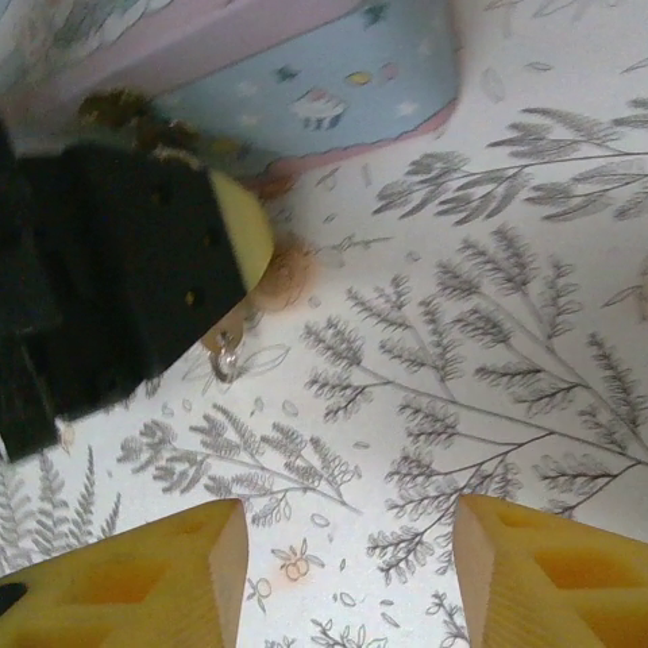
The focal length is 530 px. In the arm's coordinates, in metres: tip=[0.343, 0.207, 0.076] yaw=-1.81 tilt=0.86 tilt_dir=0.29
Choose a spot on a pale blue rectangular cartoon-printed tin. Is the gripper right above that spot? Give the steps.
Pale blue rectangular cartoon-printed tin: at (340, 68)
Where the gripper would land: (461, 504)
Offset right in the image: about -0.009 m
Offset up in the image: about 0.113 m
Image right, in the arm's axes = (cos(yaw), sin(yaw)) = (cos(-1.81), sin(-1.81)) = (-0.237, -0.972)
Image up, in the arm's axes = (-sin(yaw), cos(yaw)) = (0.972, -0.237)
Move = offset right * image right + offset up * image up = -0.009 * (-0.237, -0.972) + 0.113 * (0.972, -0.237) = (0.112, -0.018) m
New position = tip + move = (0.343, 0.207) + (0.112, -0.018) = (0.455, 0.189) m
Distance to move = sqrt(0.112^2 + (-0.018)^2) = 0.113 m
Lined up (within 0.02 m)? 0.113 >= 0.02, so no
